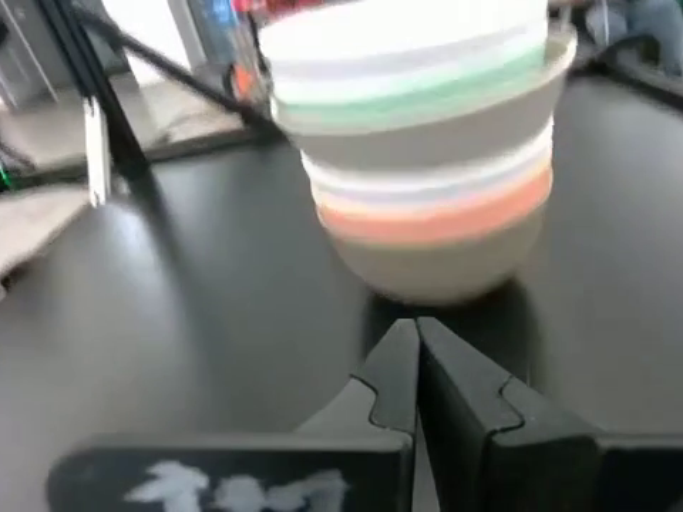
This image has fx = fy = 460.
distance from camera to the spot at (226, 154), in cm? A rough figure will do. 70 centimeters
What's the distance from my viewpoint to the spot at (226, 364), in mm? 314 millimeters
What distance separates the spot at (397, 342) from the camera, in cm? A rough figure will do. 9 centimeters
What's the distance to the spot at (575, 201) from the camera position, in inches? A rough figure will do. 15 inches
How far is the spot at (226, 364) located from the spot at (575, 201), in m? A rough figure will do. 0.31 meters
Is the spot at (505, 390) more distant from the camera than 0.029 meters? Yes
